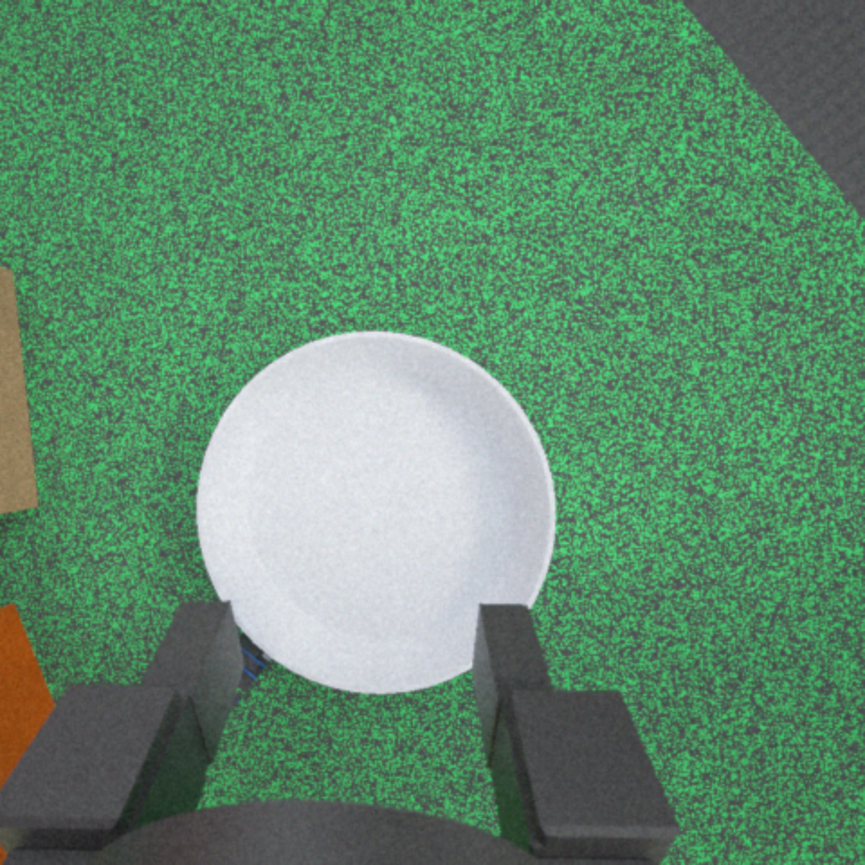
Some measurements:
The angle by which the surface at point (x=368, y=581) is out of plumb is 90°.
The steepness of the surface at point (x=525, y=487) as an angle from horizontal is 58°.
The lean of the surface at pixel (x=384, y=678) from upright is 12°.
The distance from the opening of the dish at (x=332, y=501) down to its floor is 0.023 m.
